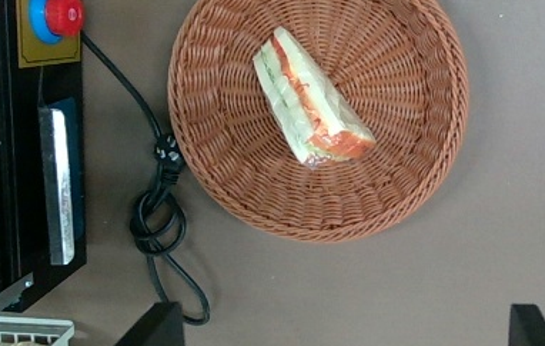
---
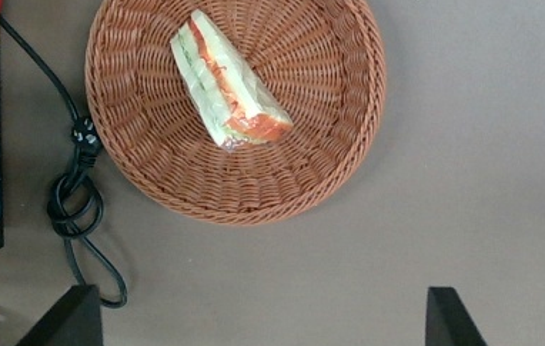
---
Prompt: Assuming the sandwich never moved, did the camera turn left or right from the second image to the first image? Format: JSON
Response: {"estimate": "left"}

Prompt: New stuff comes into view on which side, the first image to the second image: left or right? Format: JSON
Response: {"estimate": "right"}

